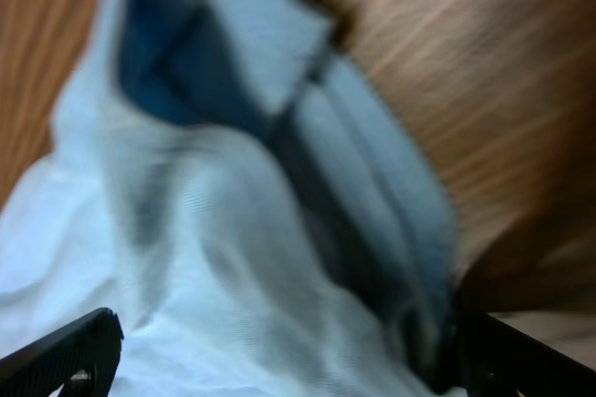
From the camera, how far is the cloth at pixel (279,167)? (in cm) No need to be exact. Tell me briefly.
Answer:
The cloth is at a depth of 10 cm.
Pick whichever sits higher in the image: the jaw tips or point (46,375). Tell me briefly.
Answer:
In the image, the jaw tips appear higher than point (46,375).
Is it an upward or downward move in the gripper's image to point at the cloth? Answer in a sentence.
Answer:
In this camera frame, the fingers aim at the cloth once they move up.
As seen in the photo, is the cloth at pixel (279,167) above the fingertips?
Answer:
Yes.
